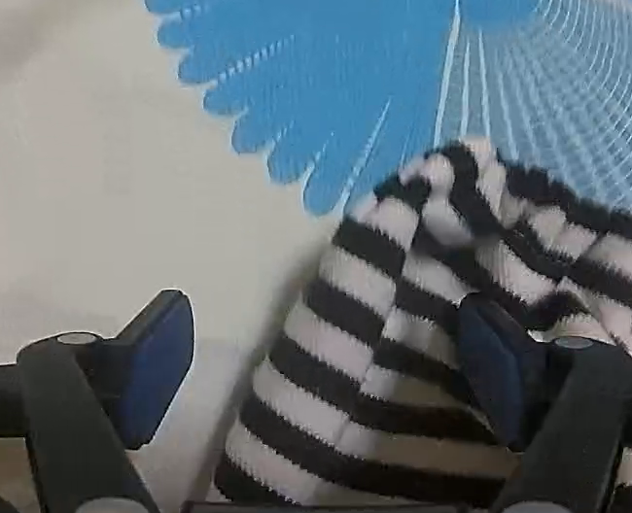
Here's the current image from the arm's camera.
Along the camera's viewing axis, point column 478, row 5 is 11.0 inches out.
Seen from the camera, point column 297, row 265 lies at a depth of 8.5 inches.
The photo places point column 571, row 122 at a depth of 10.9 inches.
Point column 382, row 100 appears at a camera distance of 9.7 inches.
